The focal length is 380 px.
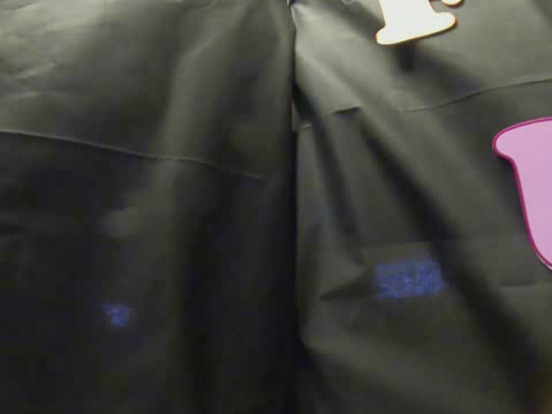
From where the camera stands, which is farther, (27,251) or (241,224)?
(241,224)

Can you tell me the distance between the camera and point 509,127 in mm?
523

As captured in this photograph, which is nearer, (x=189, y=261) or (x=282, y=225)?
(x=189, y=261)

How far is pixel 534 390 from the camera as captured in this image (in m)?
0.447

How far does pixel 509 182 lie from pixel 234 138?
0.447 m

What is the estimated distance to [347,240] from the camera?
2.110 ft

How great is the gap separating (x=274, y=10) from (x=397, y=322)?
0.840 m

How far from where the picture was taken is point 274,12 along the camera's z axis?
79.4 cm

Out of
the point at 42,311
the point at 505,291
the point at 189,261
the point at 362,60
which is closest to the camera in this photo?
the point at 42,311

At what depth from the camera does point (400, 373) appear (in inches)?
21.59

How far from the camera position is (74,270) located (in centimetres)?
32.2

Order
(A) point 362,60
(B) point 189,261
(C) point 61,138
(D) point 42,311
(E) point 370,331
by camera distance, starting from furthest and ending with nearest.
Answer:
1. (A) point 362,60
2. (E) point 370,331
3. (B) point 189,261
4. (C) point 61,138
5. (D) point 42,311

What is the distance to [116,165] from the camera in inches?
15.44

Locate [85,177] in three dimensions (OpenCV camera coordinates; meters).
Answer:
(-0.203, -0.045, 0.360)

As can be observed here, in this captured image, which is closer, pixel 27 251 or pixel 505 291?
pixel 27 251

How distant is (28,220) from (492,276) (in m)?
0.638

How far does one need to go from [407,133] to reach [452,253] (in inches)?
10.18

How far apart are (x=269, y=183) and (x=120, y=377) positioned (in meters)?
0.399

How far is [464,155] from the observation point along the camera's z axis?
0.573 metres

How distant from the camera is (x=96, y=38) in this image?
15.80 inches

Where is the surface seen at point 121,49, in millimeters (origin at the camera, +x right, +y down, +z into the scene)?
(-213, -251, 430)

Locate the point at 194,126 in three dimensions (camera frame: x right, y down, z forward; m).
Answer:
(-0.114, -0.129, 0.495)

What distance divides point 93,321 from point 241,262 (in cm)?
23.4
